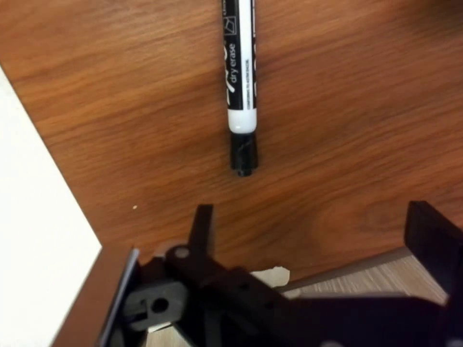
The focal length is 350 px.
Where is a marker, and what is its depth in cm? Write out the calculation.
Position in the image: (241, 87)
Endpoints: (226, 88), (256, 87)
Size in the image = sqrt((256 - 226)**2 + (88 - 87)**2) = 30 px
Physical size ~ 1.7 cm
Depth = focal length * physical size / size in the image = 350 * 1.7 / 30 = 19.8 cm
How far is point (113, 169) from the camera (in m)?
0.223
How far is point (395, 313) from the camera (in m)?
0.090
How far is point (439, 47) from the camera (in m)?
0.206
